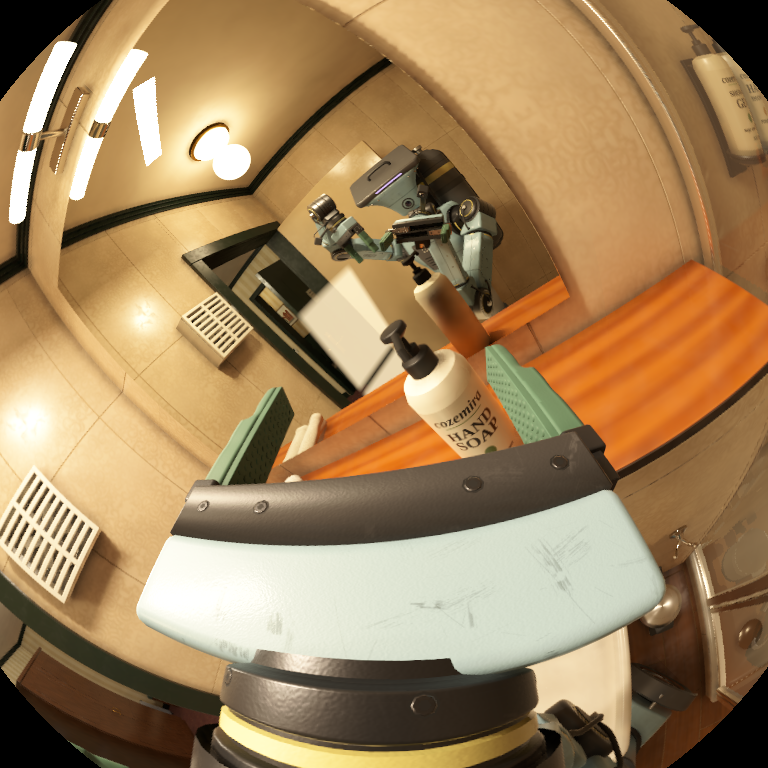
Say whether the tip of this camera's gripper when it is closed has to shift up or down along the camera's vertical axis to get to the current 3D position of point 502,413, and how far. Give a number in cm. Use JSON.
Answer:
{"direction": "down", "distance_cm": 3.0}

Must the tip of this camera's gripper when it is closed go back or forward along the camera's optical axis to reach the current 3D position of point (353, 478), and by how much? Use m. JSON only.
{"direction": "back", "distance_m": 0.087}

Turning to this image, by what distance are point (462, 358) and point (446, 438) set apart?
77mm

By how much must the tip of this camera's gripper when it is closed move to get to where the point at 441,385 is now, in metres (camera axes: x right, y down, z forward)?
(0.046, 0.002, 0.075)

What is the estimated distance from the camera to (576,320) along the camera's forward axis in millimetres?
339

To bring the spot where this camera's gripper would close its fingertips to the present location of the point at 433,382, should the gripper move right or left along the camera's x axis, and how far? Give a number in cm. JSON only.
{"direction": "right", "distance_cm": 4.0}

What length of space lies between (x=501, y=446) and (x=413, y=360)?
125 millimetres

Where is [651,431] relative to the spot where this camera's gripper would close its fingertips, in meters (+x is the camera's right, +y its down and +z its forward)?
(0.261, 0.047, 0.039)

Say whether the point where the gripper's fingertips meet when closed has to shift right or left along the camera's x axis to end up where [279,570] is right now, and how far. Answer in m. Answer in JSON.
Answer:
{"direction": "left", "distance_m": 0.020}

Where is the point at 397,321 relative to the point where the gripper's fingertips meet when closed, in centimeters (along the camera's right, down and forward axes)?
(1.1, -5.1, 7.9)

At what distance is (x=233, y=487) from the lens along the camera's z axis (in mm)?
70

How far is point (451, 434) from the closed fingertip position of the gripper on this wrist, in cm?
12.7

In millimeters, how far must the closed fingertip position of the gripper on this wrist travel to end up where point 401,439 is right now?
352

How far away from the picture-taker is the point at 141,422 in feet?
2.001

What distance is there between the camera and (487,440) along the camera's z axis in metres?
0.254

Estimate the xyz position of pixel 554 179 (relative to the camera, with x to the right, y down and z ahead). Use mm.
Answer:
(200, -240, 235)

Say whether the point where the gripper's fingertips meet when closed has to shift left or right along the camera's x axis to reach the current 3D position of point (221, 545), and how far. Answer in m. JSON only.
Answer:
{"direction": "left", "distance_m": 0.038}

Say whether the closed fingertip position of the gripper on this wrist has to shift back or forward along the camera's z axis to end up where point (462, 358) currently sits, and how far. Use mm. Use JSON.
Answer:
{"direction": "forward", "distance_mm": 91}

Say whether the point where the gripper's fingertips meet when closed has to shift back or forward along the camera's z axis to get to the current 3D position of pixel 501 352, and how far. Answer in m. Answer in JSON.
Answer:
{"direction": "back", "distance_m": 0.022}

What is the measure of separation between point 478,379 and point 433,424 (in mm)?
57
